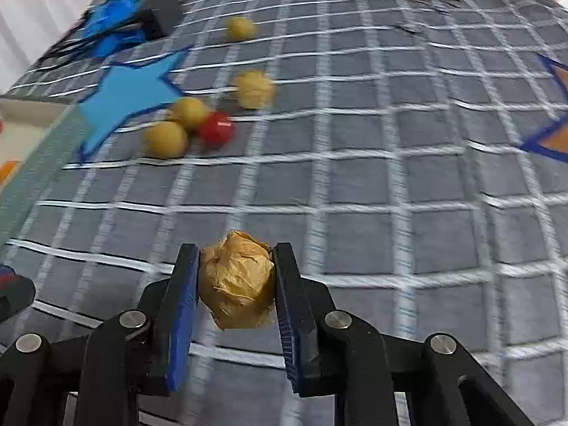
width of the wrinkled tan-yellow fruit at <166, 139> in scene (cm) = 2.9
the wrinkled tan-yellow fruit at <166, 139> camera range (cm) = 22.3
